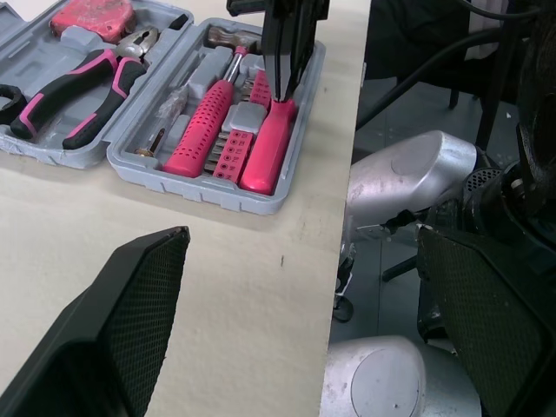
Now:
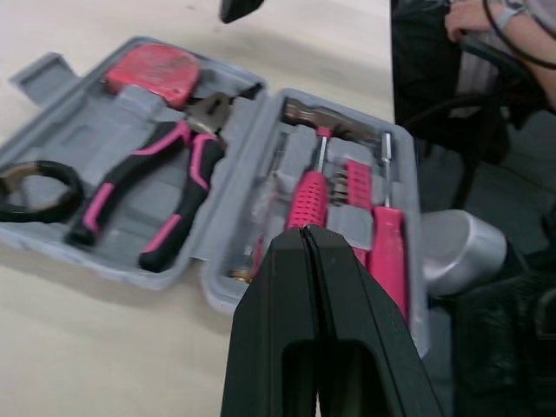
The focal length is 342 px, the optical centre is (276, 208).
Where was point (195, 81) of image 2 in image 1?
[127, 19]
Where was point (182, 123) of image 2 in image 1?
[108, 50]
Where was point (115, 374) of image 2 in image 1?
[46, 221]
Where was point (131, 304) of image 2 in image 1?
[62, 179]
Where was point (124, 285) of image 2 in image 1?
[58, 167]
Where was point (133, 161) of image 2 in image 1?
[64, 78]
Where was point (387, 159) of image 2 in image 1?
hidden
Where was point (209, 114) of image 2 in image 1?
[136, 43]
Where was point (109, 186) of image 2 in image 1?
[41, 95]
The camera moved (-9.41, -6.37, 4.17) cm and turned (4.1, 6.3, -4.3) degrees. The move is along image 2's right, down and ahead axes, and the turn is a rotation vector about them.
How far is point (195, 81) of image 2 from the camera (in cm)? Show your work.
In image 1: (127, 19)
Lens distortion: small
Without the rotation = (127, 19) rotated by (-4.1, -6.3, 4.3) degrees = (101, 29)
Parallax in x = 101 - 195 = -94 px
Pixels from centre = 101 - 276 = -175 px
Depth = (focal length × move right - pixels from centre × move ahead) / parallax = (342 × (-9.41) - (-175) × 4.17) / (-94) = (-3218.22 - (-729.75)) / (-94) = -2488.47 / (-94) = 26.5 cm
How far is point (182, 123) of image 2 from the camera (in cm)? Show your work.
In image 1: (108, 50)
Lens distortion: small
Without the rotation = (108, 50) rotated by (-4.1, -6.3, 4.3) degrees = (77, 57)
Parallax in x = 77 - 182 = -105 px
Pixels from centre = 77 - 276 = -199 px
Depth = (focal length × move right - pixels from centre × move ahead) / parallax = (342 × (-9.41) - (-199) × 4.17) / (-105) = (-3218.22 - (-829.83)) / (-105) = -2388.39 / (-105) = 22.7 cm
